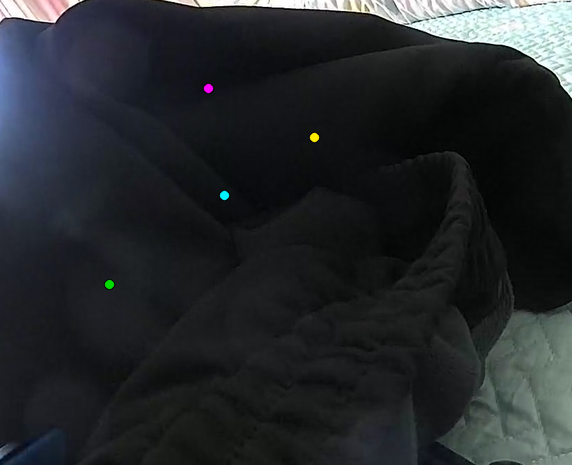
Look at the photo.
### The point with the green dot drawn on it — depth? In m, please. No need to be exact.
0.16

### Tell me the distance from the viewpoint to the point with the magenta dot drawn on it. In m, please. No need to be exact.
0.18

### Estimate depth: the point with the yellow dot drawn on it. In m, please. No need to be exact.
0.18

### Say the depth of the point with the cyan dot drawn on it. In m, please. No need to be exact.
0.18

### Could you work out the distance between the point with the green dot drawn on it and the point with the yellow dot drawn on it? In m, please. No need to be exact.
0.08

